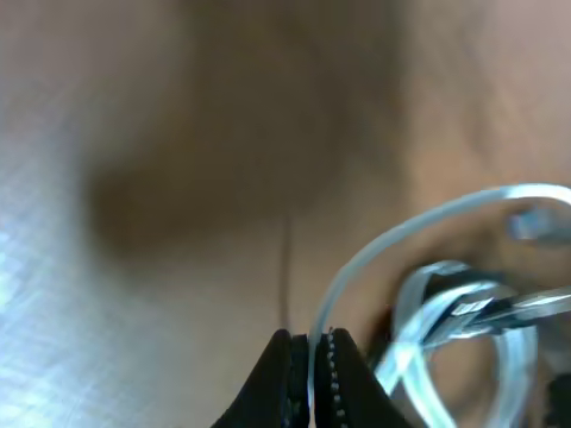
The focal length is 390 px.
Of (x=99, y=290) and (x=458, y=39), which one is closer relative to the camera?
(x=99, y=290)

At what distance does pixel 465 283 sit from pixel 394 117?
80mm

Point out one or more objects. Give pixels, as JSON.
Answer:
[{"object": "white cable", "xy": [406, 232]}]

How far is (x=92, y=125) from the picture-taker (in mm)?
109

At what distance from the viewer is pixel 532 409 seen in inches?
8.76

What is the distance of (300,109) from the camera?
133mm

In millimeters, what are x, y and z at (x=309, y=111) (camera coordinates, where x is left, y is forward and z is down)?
(-9, 134, -36)

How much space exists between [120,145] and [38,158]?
2.0 cm

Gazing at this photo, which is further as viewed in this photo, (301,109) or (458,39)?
(458,39)

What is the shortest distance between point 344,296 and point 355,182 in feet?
0.15

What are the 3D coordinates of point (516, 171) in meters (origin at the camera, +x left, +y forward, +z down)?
(-0.115, 0.183, -0.021)

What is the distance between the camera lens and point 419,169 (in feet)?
0.52

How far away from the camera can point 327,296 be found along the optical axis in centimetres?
14.6

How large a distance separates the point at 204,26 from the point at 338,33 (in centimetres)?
4.7

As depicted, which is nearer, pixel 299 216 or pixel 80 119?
pixel 80 119

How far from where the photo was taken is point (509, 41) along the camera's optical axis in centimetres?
16.6

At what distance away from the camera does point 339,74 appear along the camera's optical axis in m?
0.14

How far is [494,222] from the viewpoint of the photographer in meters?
0.18
